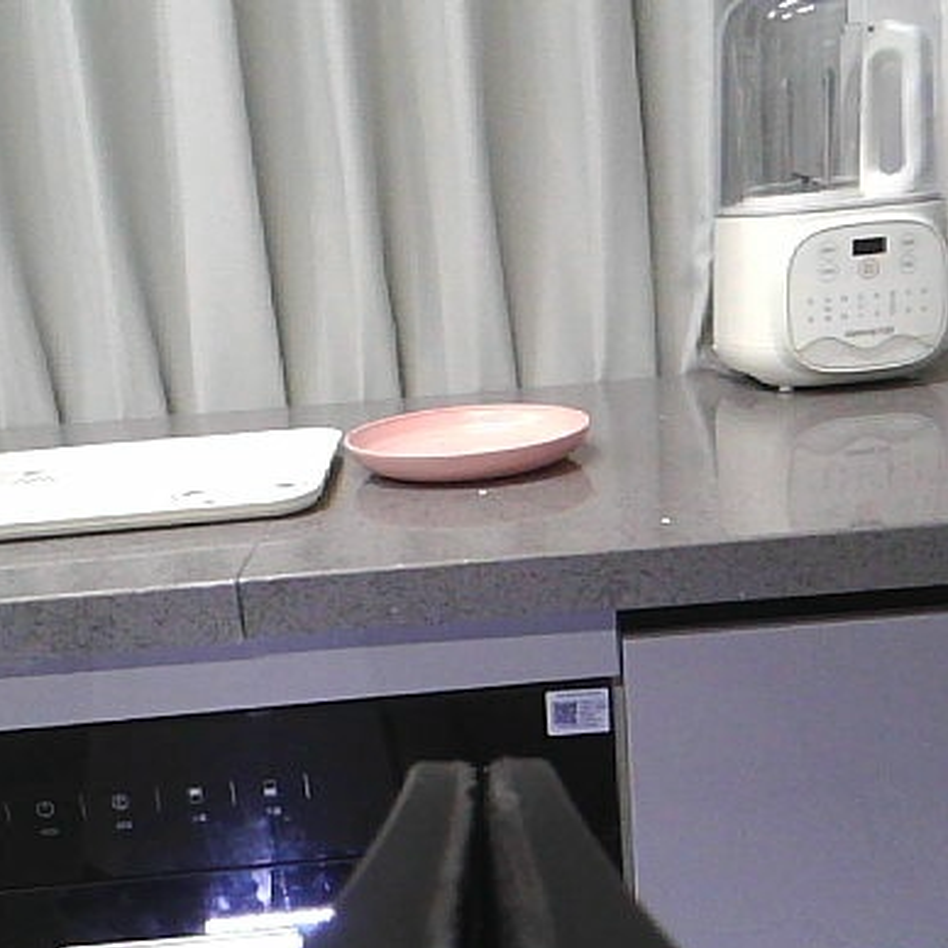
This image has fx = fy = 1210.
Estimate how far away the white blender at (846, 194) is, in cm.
118.2
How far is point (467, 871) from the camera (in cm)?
9.6
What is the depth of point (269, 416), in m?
1.294
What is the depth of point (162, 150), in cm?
128.2
